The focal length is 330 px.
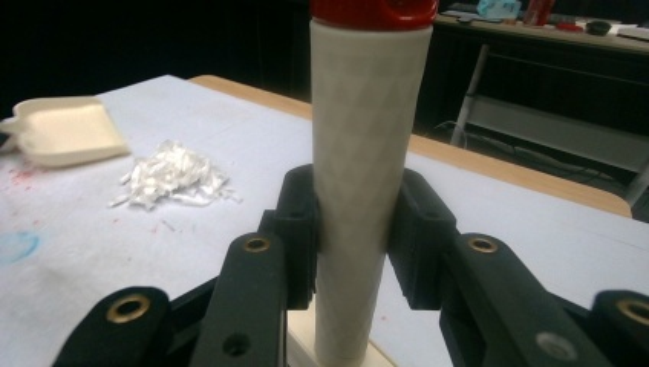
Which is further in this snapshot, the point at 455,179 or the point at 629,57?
the point at 629,57

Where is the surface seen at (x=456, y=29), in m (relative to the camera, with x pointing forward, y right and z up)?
(1.018, 0.409, 0.472)

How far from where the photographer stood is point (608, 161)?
4.700 feet

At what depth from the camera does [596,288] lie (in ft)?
0.939

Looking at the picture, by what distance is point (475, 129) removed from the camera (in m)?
1.681

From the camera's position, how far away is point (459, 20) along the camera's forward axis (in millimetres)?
1064

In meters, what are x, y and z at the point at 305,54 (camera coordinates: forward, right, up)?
(1.597, -0.089, 0.620)

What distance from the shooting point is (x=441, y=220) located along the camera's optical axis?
0.074m

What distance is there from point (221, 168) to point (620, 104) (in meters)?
1.620

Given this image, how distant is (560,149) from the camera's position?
1508 mm

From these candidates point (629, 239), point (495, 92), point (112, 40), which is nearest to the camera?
point (629, 239)

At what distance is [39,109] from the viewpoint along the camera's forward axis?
1.631 feet

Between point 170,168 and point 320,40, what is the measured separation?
0.344 metres

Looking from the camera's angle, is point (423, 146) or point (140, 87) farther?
point (140, 87)

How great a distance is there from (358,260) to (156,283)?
234 millimetres

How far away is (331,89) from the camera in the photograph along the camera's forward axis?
6.7 cm

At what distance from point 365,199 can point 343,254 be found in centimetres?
2.0
